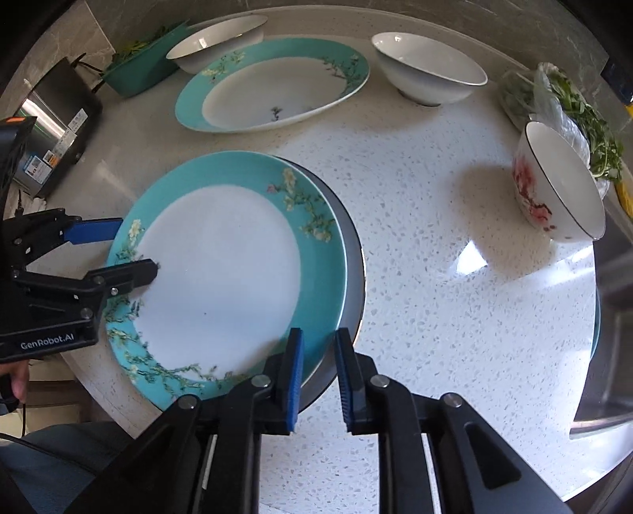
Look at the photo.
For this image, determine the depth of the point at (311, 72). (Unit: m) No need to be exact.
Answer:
0.21 meters
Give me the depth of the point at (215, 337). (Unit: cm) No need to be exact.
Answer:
14 centimeters
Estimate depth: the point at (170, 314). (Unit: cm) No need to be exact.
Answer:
15 centimeters
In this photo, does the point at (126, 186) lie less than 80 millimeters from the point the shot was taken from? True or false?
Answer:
false
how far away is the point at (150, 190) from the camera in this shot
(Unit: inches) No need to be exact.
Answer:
6 inches
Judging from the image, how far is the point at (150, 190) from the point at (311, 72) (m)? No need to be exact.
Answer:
0.22 meters
